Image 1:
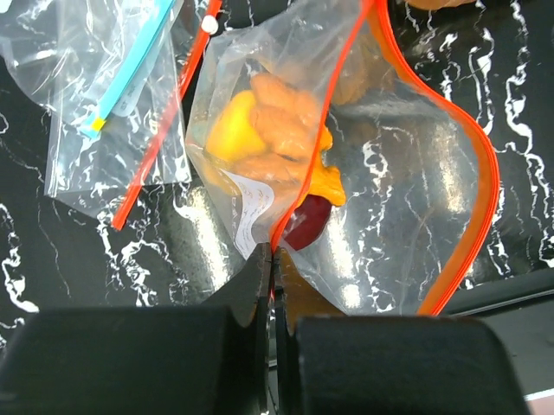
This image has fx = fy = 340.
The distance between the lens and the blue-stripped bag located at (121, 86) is 13.5 inches.
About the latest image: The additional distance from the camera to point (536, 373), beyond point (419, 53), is 2.4 inches.
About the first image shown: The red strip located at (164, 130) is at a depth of 14.4 inches.
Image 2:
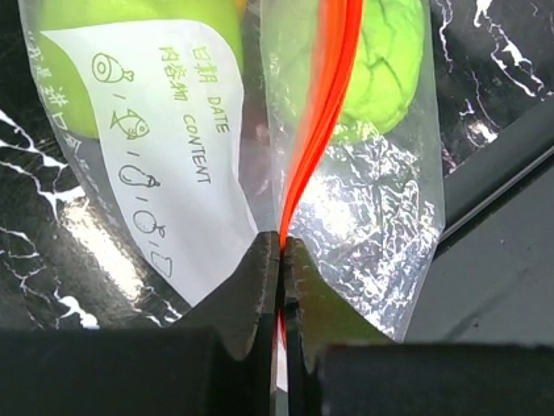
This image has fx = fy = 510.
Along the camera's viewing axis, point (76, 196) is 11.7 inches out.
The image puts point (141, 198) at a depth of 6.8 inches.
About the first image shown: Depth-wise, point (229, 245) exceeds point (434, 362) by 14.0 inches.
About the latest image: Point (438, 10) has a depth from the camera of 12.6 inches.
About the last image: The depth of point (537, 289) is 14.2 inches.
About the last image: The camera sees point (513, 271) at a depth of 14.0 inches.
